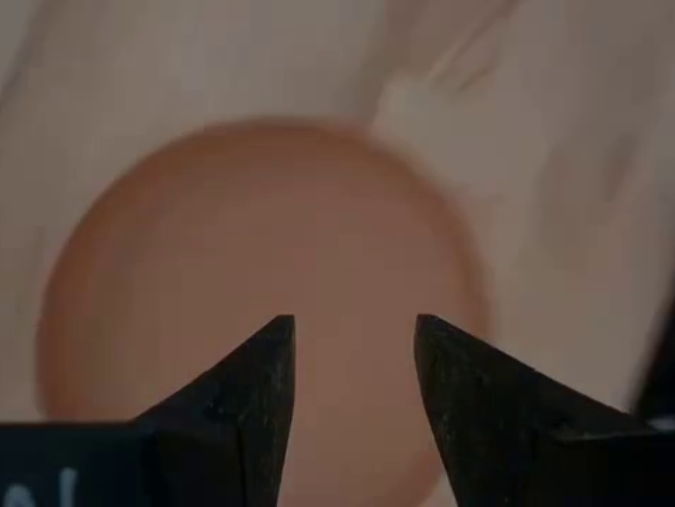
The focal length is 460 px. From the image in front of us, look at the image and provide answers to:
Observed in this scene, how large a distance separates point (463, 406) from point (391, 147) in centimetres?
16.4

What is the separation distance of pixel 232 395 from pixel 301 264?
146 millimetres

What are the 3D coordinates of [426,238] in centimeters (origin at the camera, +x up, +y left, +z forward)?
(0.7, -4.5, 23.2)

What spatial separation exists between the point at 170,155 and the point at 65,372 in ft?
0.325

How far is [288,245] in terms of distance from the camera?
209 mm

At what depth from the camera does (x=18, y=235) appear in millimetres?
174

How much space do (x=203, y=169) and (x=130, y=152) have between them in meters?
0.030

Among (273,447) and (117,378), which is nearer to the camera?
(273,447)

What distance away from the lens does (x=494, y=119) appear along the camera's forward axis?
0.787ft

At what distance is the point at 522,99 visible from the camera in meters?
0.245

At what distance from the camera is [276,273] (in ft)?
0.681

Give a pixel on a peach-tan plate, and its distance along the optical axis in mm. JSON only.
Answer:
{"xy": [260, 282], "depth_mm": 206}

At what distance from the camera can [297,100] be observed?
207 mm

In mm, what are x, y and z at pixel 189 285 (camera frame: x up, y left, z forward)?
(-14, 65, 195)

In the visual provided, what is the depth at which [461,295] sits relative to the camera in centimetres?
24.0

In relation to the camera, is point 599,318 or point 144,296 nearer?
point 144,296

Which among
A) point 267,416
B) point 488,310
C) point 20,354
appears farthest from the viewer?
point 488,310

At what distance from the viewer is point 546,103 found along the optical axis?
0.818ft
